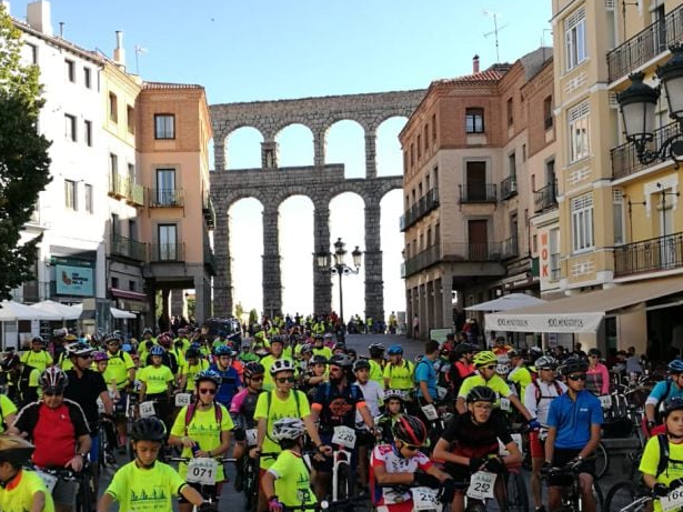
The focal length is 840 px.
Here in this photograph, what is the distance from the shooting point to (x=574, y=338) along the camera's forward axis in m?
29.3

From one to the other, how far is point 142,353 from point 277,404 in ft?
29.8

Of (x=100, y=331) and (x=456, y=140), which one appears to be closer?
(x=100, y=331)

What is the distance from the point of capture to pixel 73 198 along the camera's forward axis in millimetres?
38585

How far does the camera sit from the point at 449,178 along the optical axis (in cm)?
4739

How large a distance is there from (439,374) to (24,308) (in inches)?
533

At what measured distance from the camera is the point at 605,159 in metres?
27.5

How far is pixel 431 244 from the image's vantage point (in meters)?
50.4

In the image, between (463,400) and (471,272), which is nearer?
(463,400)

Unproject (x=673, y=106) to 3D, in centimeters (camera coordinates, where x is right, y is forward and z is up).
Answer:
(377, 1014, 169)

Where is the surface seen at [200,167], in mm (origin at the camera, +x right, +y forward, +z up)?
(-8067, 48095, 5037)

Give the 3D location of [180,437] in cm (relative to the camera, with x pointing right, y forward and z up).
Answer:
(-145, 740, -163)

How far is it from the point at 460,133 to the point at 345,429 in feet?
134

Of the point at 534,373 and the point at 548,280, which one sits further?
the point at 548,280

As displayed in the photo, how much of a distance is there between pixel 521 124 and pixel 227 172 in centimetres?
3153

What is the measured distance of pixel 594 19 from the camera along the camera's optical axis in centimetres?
2775

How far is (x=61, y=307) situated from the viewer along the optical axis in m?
26.5

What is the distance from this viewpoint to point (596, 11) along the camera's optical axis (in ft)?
90.9

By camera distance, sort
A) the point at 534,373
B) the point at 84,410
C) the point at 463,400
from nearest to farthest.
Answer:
the point at 463,400, the point at 84,410, the point at 534,373

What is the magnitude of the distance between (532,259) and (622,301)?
53.2ft

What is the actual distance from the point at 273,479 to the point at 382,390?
6131 millimetres

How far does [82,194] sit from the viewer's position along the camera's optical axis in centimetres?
3919

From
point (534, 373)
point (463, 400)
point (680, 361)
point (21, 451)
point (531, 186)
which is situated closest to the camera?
point (21, 451)
